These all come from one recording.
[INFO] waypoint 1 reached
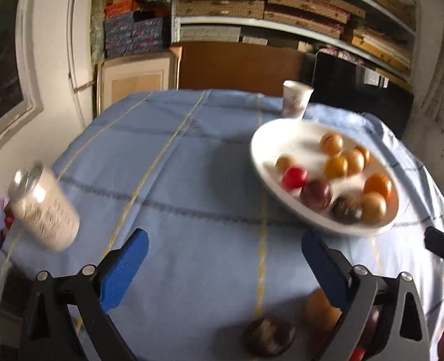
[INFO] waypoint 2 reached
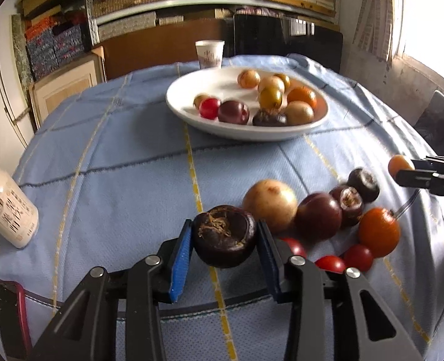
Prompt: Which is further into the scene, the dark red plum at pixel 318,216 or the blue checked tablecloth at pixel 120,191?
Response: blue checked tablecloth

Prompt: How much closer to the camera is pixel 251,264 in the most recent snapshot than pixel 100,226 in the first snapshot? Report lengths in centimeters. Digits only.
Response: 5.1

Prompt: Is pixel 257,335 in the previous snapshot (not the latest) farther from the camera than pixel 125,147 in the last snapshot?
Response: No.

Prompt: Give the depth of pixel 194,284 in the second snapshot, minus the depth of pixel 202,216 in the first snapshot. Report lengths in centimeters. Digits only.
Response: -8.4

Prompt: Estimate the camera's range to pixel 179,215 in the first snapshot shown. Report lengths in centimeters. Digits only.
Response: 20.7

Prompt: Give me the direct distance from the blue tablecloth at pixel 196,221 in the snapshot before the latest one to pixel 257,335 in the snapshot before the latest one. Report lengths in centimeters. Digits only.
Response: 13.1

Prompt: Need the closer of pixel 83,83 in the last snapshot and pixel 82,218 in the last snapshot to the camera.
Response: pixel 82,218 in the last snapshot

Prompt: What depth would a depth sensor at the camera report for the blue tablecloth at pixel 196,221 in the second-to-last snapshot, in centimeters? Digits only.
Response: 20.1

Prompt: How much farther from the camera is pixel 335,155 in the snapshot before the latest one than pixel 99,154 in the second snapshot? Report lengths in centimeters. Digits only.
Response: 7.3

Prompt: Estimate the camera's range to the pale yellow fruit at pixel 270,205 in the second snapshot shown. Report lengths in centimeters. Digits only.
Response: 13.2

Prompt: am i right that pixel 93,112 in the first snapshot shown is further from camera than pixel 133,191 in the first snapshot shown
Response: Yes.

